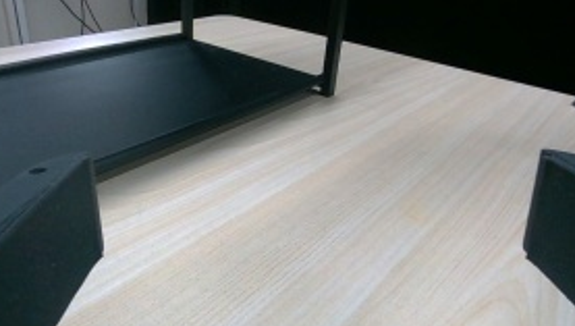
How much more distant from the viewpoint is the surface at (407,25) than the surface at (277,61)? approximately 673 millimetres
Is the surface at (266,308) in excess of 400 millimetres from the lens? no
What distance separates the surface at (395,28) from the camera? approximately 1181 millimetres
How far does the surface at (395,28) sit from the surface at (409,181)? approximately 1000 millimetres
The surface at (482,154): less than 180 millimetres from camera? no
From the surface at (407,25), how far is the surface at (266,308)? approximately 1111 millimetres
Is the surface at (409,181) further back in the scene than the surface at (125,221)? yes
